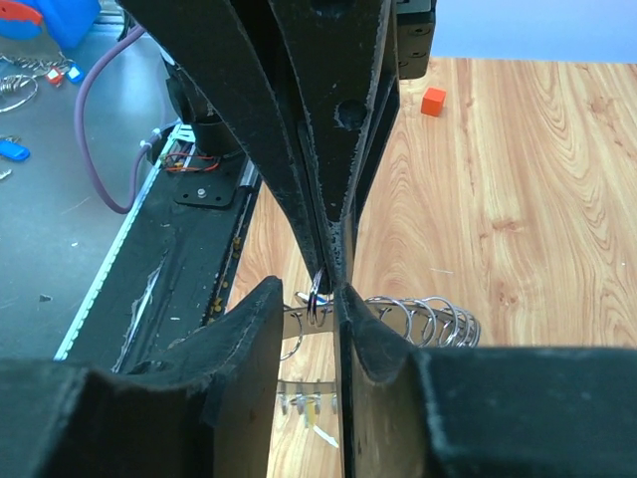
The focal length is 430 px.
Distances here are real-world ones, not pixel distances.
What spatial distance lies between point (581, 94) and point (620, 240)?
25.1cm

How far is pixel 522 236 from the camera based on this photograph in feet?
1.50

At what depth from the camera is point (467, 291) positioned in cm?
42.2

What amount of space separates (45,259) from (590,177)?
630 millimetres

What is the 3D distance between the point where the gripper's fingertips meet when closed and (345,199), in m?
0.04

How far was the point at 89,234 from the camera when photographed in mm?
486

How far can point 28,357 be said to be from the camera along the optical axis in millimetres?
405

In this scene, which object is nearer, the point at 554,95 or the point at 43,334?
the point at 43,334

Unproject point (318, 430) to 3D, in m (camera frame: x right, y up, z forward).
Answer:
(0.000, -0.160, 0.357)

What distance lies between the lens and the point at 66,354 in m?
0.40

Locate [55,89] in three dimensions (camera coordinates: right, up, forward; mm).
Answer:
(-402, 229, 650)

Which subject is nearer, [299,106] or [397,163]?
[299,106]

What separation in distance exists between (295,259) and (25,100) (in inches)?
19.90

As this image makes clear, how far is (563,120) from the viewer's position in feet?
1.82

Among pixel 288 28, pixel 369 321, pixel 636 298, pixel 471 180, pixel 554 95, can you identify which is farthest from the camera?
pixel 554 95

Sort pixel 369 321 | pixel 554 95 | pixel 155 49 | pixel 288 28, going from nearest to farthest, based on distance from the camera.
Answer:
pixel 288 28 → pixel 369 321 → pixel 554 95 → pixel 155 49

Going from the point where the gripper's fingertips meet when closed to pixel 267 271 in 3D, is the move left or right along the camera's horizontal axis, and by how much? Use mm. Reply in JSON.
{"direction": "left", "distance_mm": 50}

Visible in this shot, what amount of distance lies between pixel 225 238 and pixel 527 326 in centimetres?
32.0

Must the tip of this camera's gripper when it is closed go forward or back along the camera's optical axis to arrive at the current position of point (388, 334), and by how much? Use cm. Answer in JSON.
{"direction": "back", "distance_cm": 5.6}

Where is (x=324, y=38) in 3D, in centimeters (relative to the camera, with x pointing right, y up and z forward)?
(0.1, 3.9, 8.2)

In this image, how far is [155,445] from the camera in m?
0.05

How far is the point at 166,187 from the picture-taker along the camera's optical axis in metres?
0.52

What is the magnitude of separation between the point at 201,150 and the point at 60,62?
13.98 inches

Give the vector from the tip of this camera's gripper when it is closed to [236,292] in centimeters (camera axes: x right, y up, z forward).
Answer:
(-8.0, -3.7, 28.9)

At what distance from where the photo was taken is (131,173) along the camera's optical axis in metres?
0.53

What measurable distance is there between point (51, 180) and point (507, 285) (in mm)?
550

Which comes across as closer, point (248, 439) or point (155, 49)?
point (248, 439)
